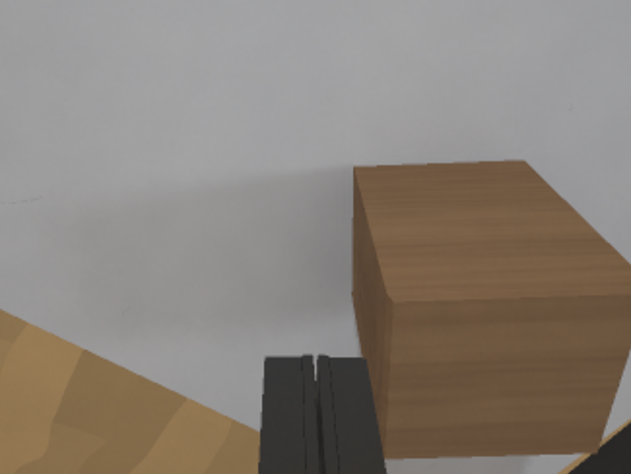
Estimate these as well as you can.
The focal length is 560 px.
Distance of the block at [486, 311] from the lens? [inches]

5.5 inches.

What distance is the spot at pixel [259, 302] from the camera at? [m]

0.242 meters.

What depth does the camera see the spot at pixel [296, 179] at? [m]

0.216 meters.

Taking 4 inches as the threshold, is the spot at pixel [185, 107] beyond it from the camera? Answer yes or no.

Yes.

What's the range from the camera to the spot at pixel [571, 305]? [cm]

13.9 centimeters.

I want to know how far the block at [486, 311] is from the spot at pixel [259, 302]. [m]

0.122 meters.

